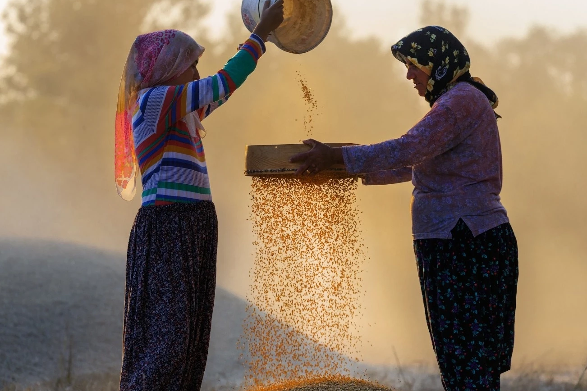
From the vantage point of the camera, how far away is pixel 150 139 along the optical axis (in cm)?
598

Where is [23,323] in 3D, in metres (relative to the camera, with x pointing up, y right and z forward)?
(-1.00, -2.11, 11.43)

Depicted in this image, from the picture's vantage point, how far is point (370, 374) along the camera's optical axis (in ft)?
42.8

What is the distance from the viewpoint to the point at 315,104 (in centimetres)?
755

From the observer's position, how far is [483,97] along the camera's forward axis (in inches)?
238

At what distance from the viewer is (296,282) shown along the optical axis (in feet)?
26.0

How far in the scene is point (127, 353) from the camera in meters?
5.89

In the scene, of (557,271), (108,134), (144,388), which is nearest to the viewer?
(144,388)

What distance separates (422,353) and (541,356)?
4.32 meters

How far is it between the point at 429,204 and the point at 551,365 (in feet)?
30.2

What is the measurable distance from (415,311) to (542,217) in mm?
3249

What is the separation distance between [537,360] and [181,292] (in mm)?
9936

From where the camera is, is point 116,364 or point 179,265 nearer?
point 179,265

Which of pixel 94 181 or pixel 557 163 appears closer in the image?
pixel 557 163

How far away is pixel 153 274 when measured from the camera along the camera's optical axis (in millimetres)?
5931

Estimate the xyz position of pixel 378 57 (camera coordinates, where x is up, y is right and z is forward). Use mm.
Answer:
(2574, 1575, 27256)

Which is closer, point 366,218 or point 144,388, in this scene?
point 144,388

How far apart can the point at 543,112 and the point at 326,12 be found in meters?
20.2

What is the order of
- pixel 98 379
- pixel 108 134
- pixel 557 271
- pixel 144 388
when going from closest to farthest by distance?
pixel 144 388
pixel 98 379
pixel 557 271
pixel 108 134

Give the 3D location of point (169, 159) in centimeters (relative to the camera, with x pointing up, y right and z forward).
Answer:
(15, -50, 594)

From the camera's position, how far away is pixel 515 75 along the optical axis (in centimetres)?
2718

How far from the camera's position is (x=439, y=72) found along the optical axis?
614 cm

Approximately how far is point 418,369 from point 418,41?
25.7ft
